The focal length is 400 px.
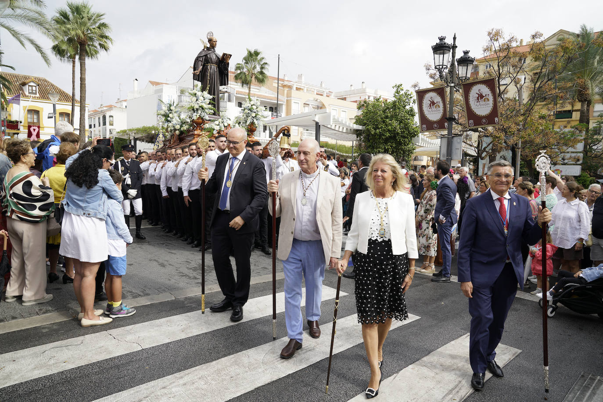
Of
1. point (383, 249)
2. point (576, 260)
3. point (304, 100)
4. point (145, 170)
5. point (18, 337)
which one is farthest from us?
point (304, 100)

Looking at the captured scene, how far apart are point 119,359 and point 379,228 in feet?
8.95

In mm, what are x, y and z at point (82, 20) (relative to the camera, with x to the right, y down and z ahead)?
(-14134, -11667, 25641)

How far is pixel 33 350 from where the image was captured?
387 centimetres

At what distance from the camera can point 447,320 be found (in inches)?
201

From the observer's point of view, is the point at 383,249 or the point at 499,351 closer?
the point at 383,249

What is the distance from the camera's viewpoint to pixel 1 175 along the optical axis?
561 centimetres

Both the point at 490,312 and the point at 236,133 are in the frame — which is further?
the point at 236,133

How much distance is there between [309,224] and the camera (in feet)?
13.5

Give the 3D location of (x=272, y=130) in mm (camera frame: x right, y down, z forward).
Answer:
(-3560, -8591, 48406)

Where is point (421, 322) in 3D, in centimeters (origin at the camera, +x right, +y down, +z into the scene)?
(151, 153, 499)

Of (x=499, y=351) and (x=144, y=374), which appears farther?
(x=499, y=351)

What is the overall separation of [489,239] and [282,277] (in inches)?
154

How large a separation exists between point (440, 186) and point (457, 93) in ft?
58.3

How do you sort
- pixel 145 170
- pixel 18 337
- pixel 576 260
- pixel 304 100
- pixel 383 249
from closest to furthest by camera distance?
pixel 383 249 → pixel 18 337 → pixel 576 260 → pixel 145 170 → pixel 304 100

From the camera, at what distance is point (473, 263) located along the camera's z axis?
147 inches

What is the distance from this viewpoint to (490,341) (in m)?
3.74

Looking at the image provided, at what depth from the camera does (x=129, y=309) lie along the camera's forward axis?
487 cm

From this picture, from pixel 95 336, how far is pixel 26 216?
2.00m

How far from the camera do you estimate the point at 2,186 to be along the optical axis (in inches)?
214

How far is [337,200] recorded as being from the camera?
4223 millimetres

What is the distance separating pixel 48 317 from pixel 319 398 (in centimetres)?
342

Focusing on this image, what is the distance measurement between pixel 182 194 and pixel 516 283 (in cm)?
780
